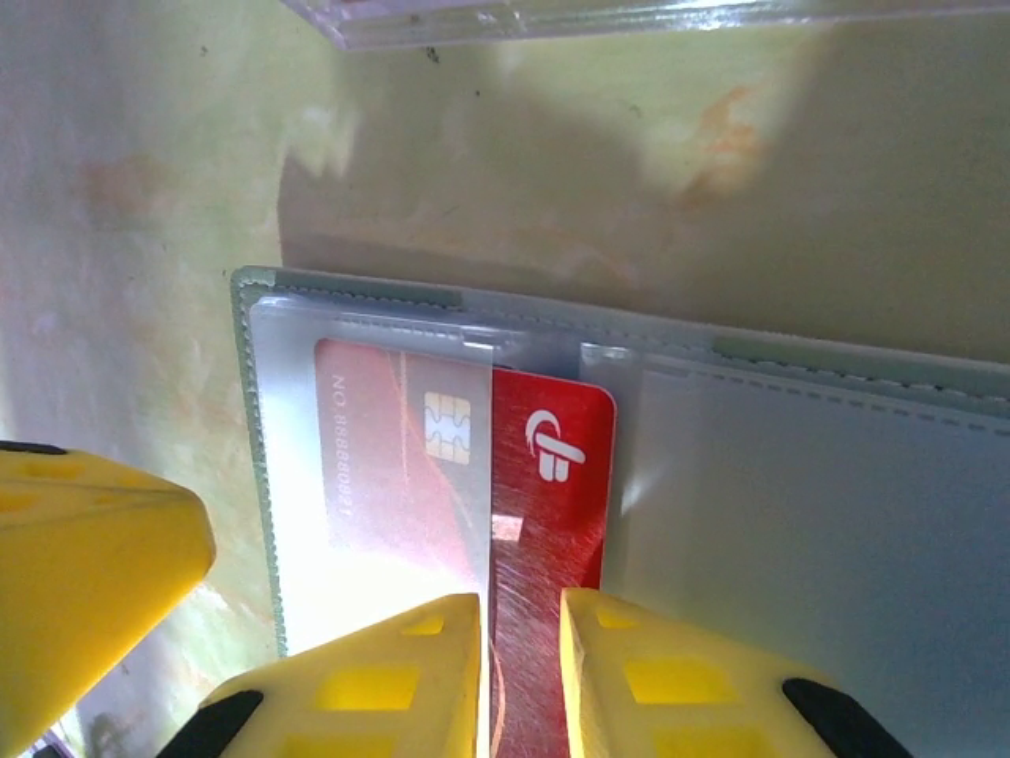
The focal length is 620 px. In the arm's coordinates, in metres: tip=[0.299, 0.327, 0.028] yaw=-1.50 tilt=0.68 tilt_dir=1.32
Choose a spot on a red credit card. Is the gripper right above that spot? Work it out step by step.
Red credit card: pixel (545, 458)
Where the gripper would land: (554, 593)
Gap right in the image ≈ -0.001 m
Gap up in the image ≈ 0.023 m
Image right, in the arm's axes = (cos(yaw), sin(yaw)) = (cos(-1.50), sin(-1.50)) = (0.071, -0.997)
Image up, in the arm's axes = (-sin(yaw), cos(yaw)) = (0.997, 0.071)
Move = gap right * image right + gap up * image up = -0.001 * (0.071, -0.997) + 0.023 * (0.997, 0.071) = (0.023, 0.003) m
Target = tip + move = (0.299, 0.327) + (0.023, 0.003) = (0.322, 0.330) m
Distance to move = sqrt(0.023^2 + 0.003^2) = 0.023 m
Lined up (within 0.02 m)? 0.023 >= 0.02, so no
